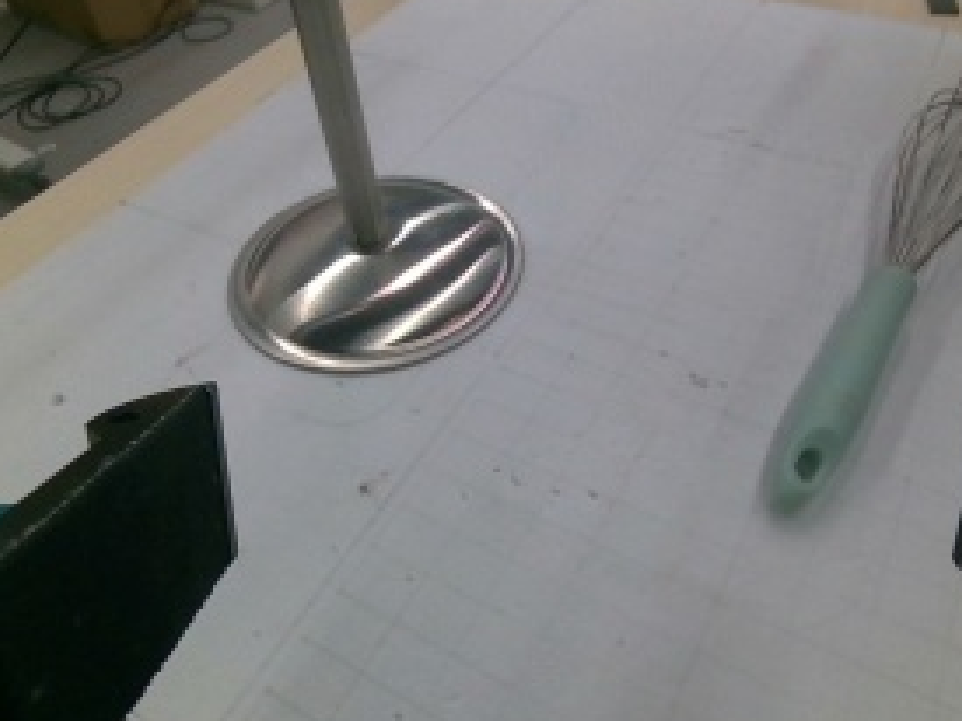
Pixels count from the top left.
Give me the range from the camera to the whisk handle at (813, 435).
28 centimeters
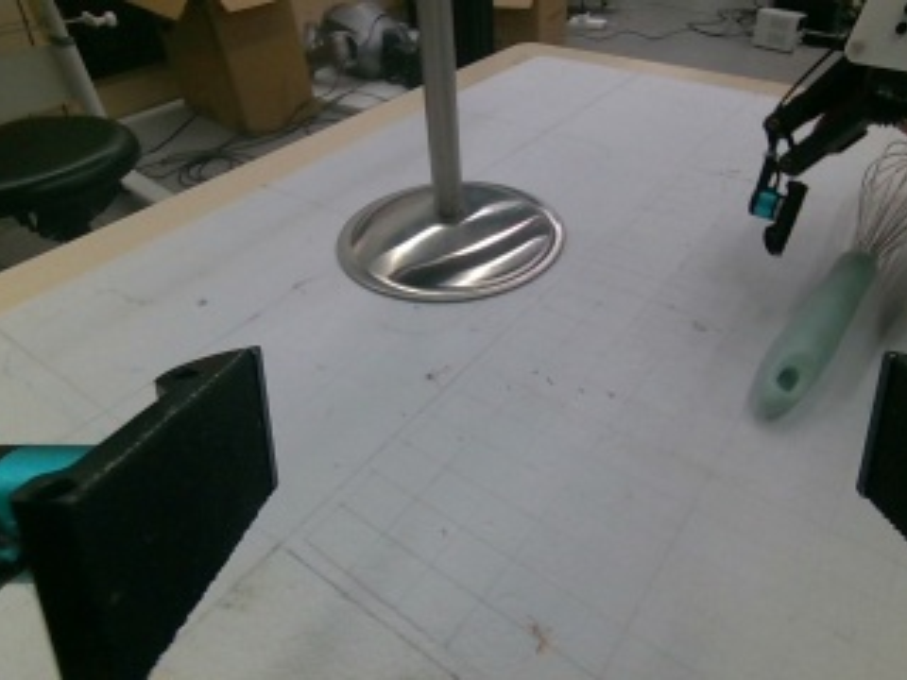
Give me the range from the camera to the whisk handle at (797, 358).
28 centimeters
